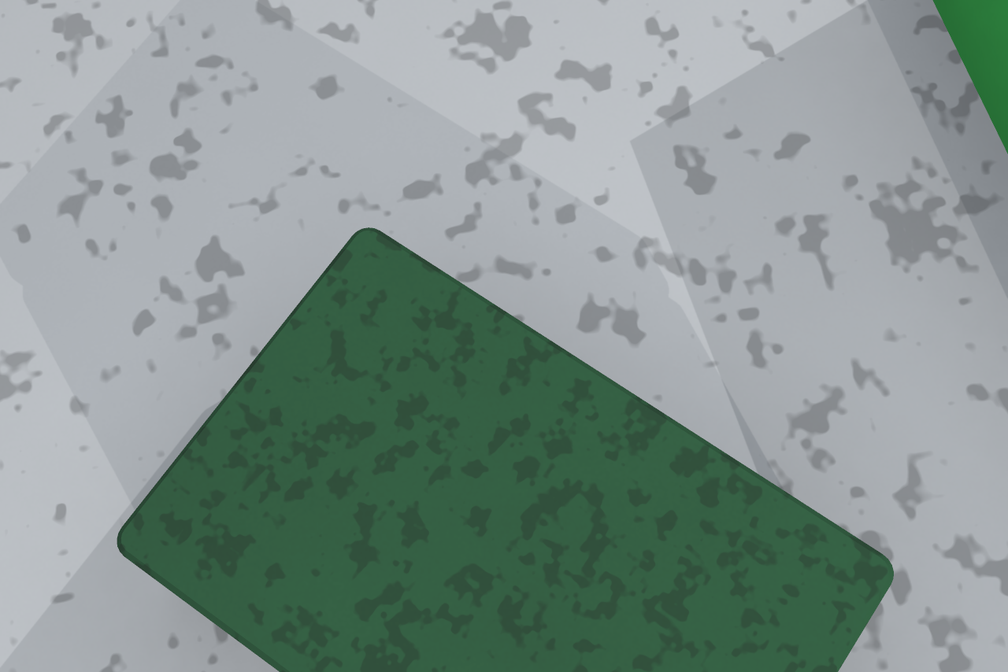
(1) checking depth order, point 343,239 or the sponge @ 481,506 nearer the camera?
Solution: the sponge @ 481,506
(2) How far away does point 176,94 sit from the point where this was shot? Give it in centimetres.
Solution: 30.3 centimeters
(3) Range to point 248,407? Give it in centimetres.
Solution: 23.8 centimeters
